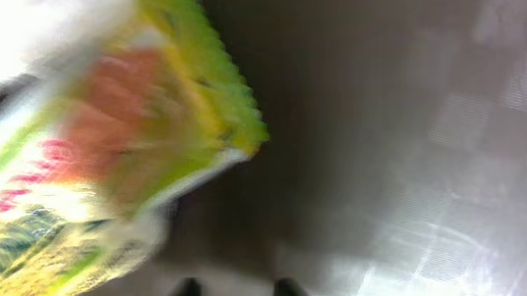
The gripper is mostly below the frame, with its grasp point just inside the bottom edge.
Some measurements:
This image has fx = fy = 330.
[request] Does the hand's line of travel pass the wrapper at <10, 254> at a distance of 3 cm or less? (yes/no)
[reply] No.
